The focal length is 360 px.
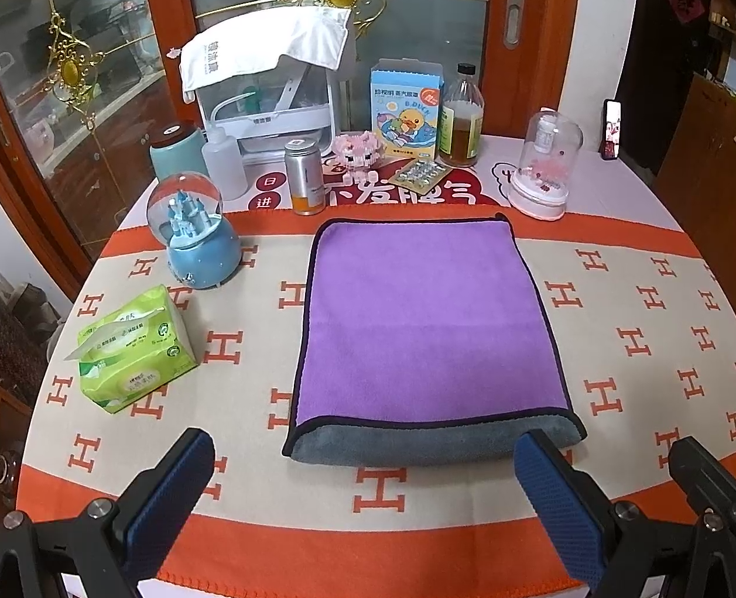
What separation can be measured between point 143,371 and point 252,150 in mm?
509

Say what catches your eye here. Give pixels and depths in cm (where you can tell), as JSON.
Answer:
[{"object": "round table", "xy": [656, 332], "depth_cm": 39.4}, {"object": "green tissue pack", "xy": [134, 349], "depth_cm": 32.2}, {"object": "blue snow globe", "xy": [196, 239], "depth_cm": 40.6}, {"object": "purple towel", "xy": [427, 319], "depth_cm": 41.0}, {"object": "glass dome", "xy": [545, 165]}]

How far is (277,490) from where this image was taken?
293 millimetres

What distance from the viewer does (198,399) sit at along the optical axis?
0.35 meters

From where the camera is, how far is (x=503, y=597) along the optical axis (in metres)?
0.22

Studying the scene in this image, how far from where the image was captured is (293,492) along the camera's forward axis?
292 mm

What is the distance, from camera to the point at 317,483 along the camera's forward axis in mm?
298

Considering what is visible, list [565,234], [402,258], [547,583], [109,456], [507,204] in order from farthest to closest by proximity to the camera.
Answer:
[507,204], [565,234], [402,258], [109,456], [547,583]

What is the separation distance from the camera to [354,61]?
629mm

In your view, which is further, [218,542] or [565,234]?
[565,234]

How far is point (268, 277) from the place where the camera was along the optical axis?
46.4cm

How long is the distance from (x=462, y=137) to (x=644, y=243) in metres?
0.39

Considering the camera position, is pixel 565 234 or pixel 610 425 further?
pixel 565 234

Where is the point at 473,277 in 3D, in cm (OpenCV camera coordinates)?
(13.7, -3.0, 45.2)

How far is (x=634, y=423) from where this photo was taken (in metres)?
0.32

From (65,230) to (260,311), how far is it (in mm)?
1086

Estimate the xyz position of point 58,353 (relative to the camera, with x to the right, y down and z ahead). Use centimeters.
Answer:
(-46.5, 7.0, 39.0)

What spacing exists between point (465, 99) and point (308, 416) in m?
0.56
